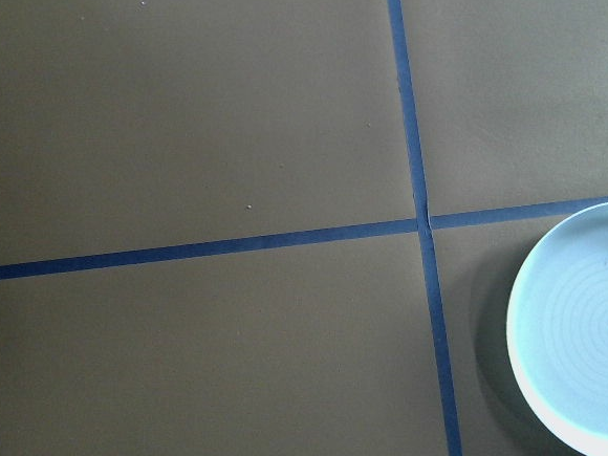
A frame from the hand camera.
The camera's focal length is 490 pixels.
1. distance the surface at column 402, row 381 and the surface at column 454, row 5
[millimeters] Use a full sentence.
In the real scene, the surface at column 402, row 381 and the surface at column 454, row 5 are separated by 287 millimeters, point to point.
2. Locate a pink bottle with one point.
No pink bottle in view, so I can't say.
